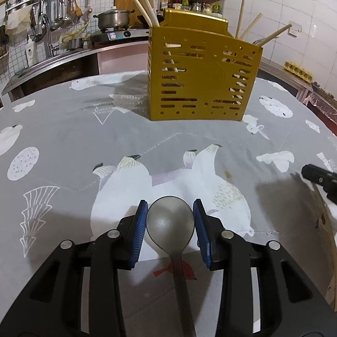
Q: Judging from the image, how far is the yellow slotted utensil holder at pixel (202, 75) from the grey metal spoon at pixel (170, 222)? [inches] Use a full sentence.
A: distance from the yellow slotted utensil holder at pixel (202, 75) to the grey metal spoon at pixel (170, 222) is roughly 6.9 inches
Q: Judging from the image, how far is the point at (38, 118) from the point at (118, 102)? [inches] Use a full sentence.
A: distance from the point at (38, 118) to the point at (118, 102) is roughly 6.3 inches
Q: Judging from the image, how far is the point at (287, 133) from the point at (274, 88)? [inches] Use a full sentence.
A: distance from the point at (287, 133) to the point at (274, 88) is roughly 11.6 inches
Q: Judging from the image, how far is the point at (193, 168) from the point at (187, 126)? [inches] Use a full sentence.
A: distance from the point at (193, 168) to the point at (187, 126) is roughly 2.9 inches
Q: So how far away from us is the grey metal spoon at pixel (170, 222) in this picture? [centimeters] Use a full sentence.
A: The distance from the camera to the grey metal spoon at pixel (170, 222) is 11.1 centimeters.
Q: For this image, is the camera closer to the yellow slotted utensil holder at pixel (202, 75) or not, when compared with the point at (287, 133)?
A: yes
